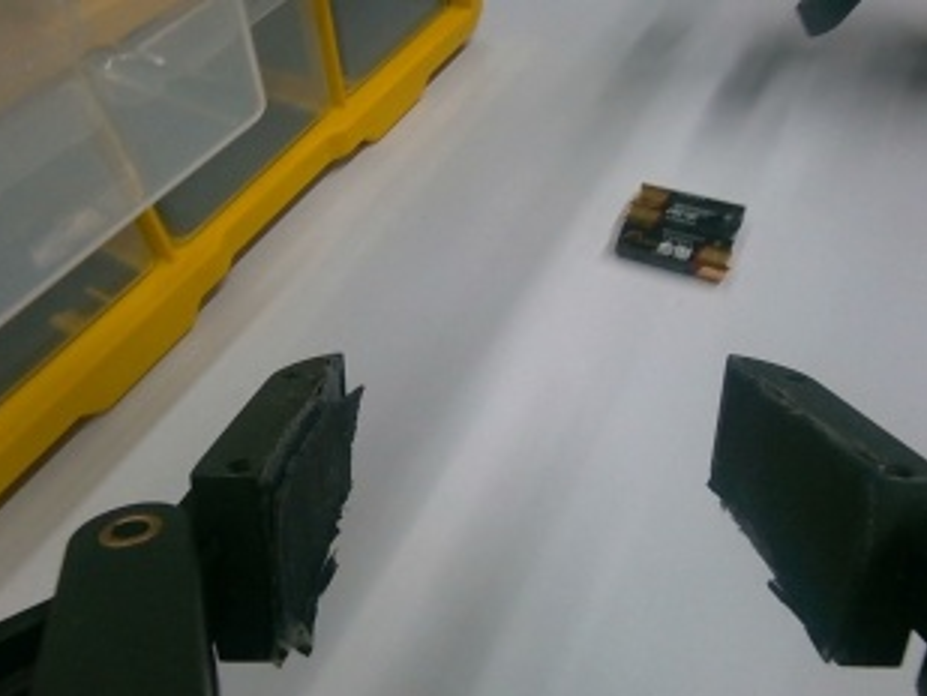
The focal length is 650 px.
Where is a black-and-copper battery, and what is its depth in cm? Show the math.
Pixel: (676, 232)
Opposite edges: (626, 216), (731, 244)
Span in pixels = sqrt((731 - 626)^2 + (244 - 216)^2) = 109 px
True span ≈ 4.7 cm
Distance from the camera = focal length * true span / span in pixels = 650 * 4.7 / 109 = 28.0 cm
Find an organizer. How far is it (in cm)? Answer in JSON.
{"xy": [67, 337], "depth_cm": 23.3}
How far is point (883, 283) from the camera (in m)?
0.287
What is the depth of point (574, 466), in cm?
23.4
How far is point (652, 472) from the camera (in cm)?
23.3
